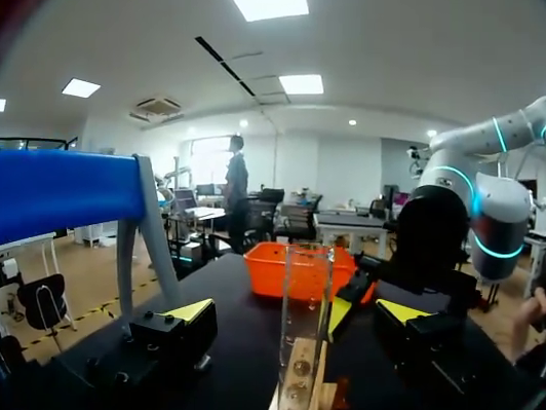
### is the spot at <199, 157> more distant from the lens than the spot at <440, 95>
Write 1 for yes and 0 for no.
1

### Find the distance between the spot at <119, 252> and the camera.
about 0.23 meters

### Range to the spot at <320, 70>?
about 2.48 meters

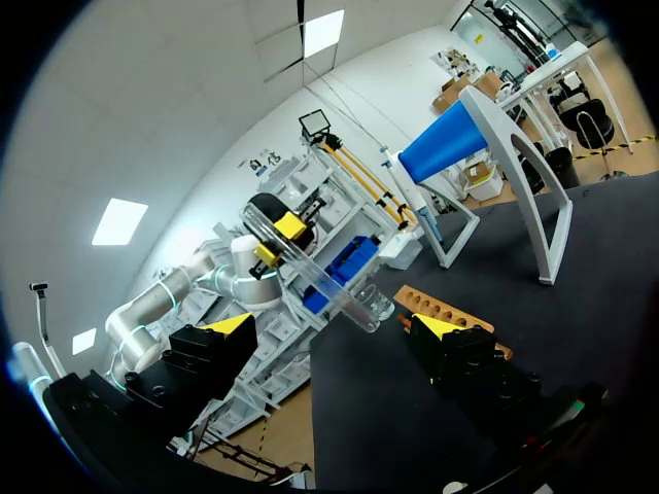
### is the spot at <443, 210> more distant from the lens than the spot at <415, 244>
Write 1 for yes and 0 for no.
1

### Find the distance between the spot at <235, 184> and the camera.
about 2.41 meters

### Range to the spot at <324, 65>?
about 2.33 meters

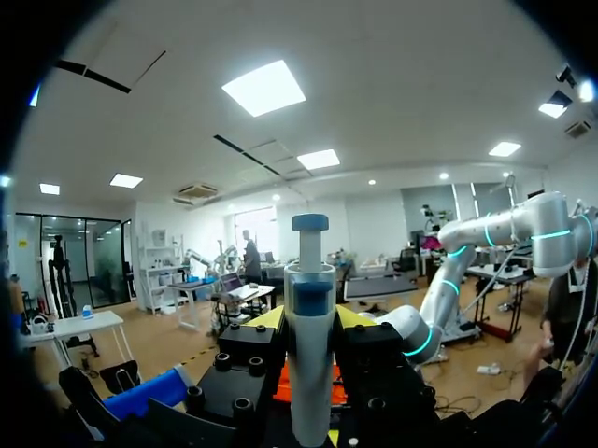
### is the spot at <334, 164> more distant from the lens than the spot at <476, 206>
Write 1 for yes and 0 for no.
0

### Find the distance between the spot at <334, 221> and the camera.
about 5.30 meters

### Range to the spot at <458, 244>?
about 0.53 meters

